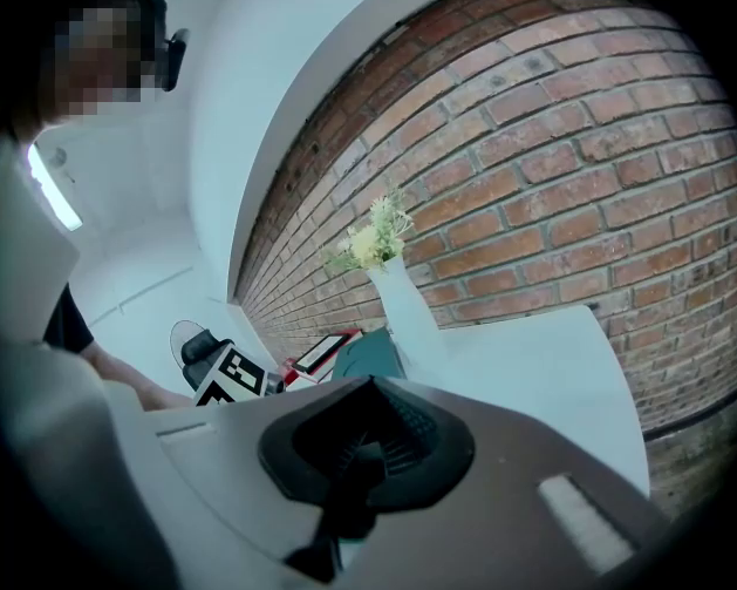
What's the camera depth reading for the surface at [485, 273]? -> Around 33.2 centimeters.
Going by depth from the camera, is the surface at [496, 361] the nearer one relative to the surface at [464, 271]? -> Yes.
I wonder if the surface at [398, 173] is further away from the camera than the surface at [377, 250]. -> Yes.
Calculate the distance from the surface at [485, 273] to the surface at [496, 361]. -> Around 18.0 centimeters.
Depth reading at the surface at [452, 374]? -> Around 30.2 centimeters.
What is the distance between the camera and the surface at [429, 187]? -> Around 32.2 centimeters.
